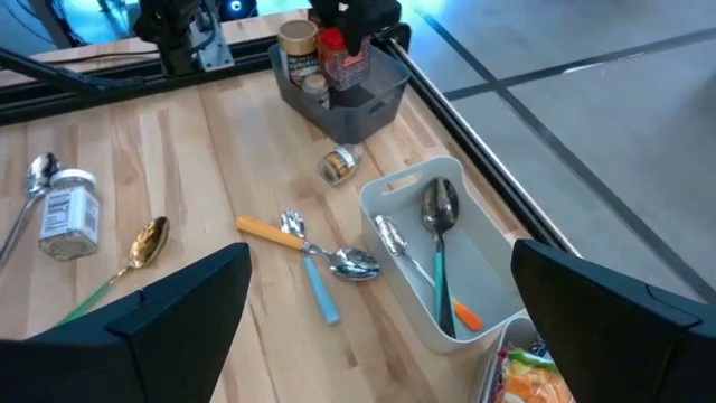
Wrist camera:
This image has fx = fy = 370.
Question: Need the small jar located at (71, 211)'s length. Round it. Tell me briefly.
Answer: Roughly 4 in.

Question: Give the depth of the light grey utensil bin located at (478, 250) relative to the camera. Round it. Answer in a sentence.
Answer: The depth is 18 in.

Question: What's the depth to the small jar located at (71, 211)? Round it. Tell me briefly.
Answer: Close to 16 in.

